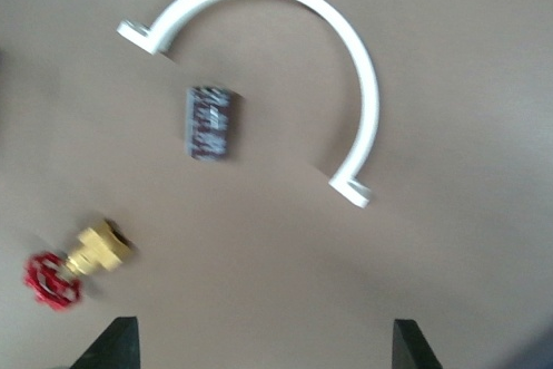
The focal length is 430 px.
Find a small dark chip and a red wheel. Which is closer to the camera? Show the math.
Small dark chip: pixel (214, 122), depth ≈ 28.7 cm
Red wheel: pixel (51, 282), depth ≈ 34.2 cm
Depths: 28.7 < 34.2
Closer: small dark chip
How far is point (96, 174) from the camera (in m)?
0.34
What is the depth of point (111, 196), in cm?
34.5
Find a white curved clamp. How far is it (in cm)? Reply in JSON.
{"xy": [332, 19], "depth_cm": 26.0}
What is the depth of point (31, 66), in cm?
31.7
